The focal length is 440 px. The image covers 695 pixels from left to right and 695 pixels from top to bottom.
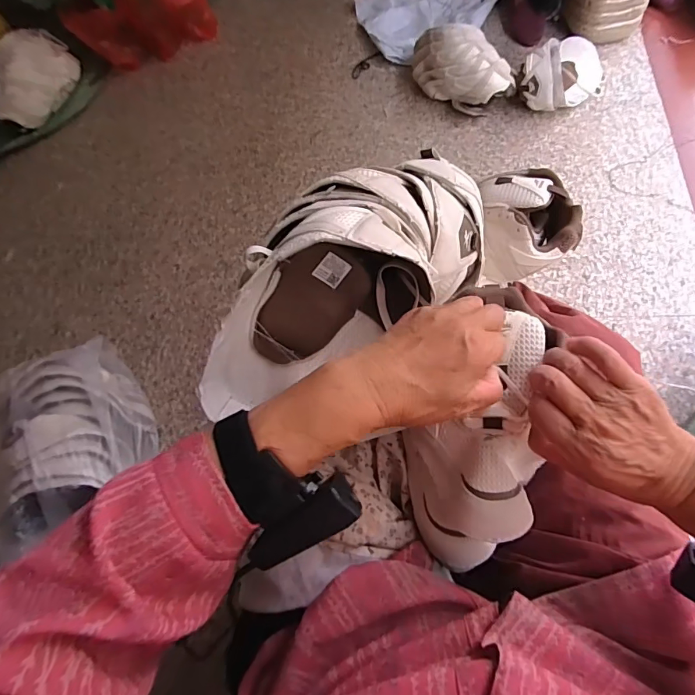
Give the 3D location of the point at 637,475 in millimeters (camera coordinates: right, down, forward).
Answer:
(194, 84, 274)

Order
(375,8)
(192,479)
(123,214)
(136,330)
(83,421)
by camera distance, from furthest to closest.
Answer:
(375,8) > (123,214) > (136,330) > (83,421) > (192,479)

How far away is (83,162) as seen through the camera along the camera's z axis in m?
1.214

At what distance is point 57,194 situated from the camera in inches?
45.78

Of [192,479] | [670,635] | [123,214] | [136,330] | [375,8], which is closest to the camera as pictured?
[192,479]

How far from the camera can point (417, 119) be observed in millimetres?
1063

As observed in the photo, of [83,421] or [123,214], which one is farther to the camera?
[123,214]

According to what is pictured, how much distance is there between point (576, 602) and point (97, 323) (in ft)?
3.320

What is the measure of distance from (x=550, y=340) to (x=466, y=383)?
0.118 m

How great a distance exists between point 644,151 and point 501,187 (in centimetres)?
71.7

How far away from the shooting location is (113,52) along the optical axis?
130.2cm

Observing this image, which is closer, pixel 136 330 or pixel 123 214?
pixel 136 330

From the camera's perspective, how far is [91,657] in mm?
242

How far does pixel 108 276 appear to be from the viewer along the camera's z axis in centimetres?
105.5

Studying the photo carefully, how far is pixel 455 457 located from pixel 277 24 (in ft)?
4.942

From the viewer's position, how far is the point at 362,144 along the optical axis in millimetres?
1078

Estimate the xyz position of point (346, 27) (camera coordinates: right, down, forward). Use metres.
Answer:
(0.005, -0.964, 1.266)

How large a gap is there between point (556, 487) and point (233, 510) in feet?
0.889

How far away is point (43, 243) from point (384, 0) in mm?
1133

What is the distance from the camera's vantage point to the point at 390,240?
341 millimetres

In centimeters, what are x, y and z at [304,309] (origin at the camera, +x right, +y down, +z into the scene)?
(-3.3, -3.4, 37.7)

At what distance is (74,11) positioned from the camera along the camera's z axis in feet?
4.099
